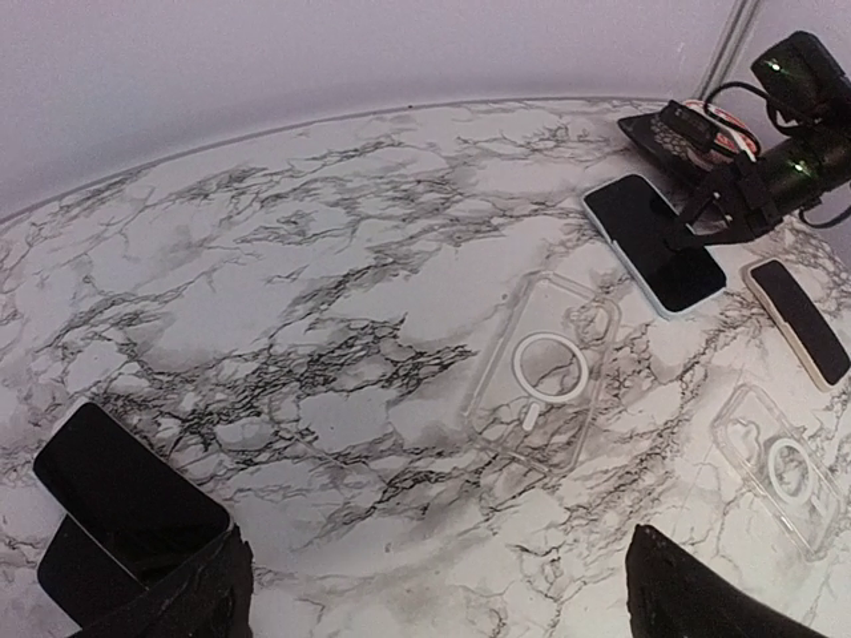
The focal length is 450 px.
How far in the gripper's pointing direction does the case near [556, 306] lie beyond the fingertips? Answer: 25.4 cm
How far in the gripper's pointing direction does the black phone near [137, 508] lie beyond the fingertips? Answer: 8.8 cm
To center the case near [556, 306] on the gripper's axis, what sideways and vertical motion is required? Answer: right: 9.3 cm, down: 3.9 cm
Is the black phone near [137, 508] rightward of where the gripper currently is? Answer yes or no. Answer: no
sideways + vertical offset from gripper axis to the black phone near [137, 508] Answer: left: 18.0 cm, down: 10.1 cm
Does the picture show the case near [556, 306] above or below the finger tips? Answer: above
